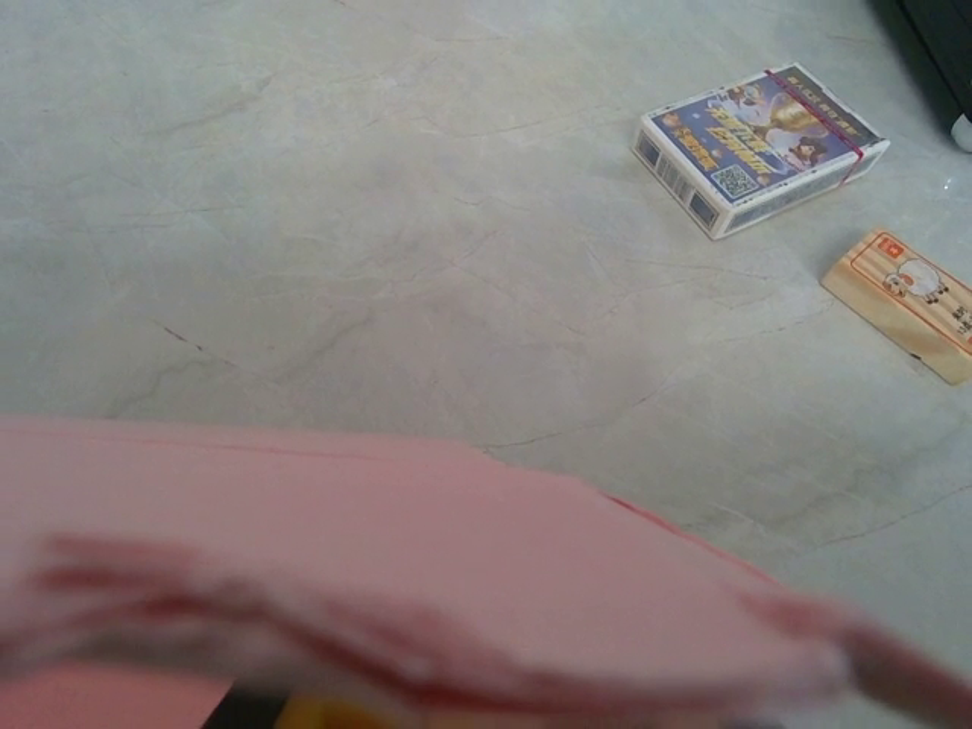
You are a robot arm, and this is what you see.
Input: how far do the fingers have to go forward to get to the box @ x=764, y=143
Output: 19.2 cm
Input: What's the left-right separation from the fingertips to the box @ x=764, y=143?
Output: 11.5 cm right
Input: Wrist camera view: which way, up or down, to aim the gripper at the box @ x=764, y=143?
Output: up
